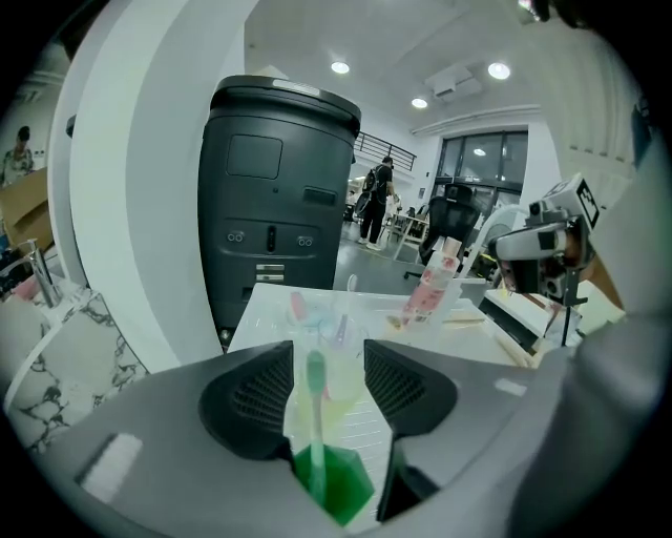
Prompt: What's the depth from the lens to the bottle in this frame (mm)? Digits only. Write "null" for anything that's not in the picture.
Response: 304

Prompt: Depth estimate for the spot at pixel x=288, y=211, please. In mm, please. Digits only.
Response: 486

